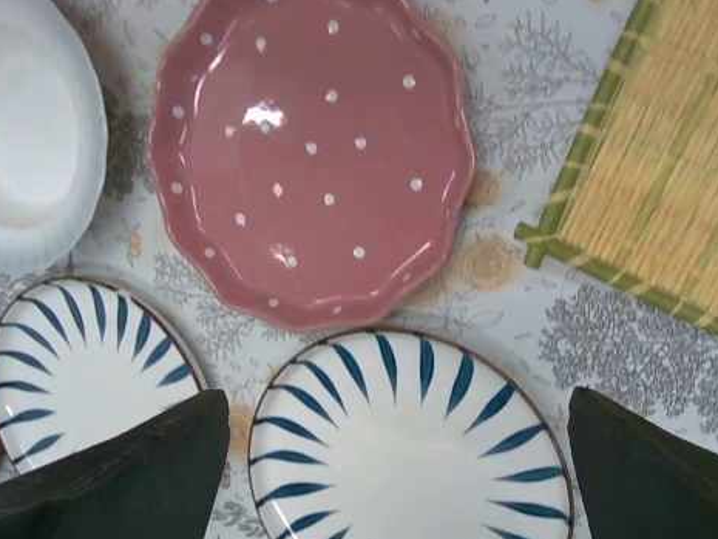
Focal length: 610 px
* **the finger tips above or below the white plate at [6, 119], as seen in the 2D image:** below
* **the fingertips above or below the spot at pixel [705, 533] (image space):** above
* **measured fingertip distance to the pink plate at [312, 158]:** 0.22 m
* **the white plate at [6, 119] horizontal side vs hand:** left
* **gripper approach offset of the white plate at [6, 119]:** 0.28 m
